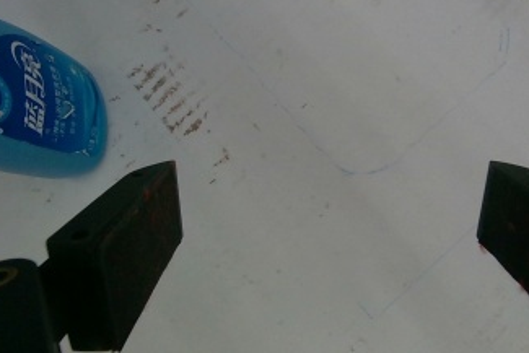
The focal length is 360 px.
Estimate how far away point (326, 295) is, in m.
0.268
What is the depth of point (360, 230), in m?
0.275
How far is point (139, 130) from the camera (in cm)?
29.4
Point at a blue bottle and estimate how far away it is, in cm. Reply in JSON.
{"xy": [28, 117], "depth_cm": 21.1}
